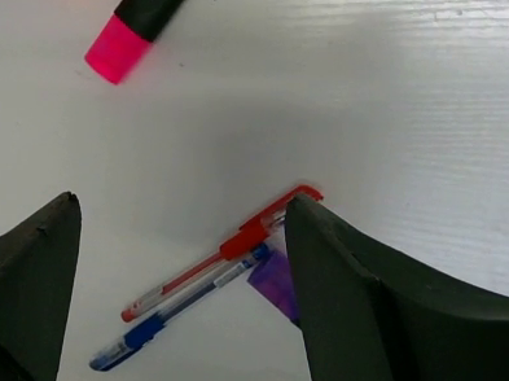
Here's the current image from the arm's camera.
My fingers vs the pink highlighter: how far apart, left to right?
0.02 m left
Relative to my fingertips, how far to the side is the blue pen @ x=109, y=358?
0.05 m left
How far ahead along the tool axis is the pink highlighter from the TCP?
0.14 m
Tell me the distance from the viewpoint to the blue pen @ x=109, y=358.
0.33 m
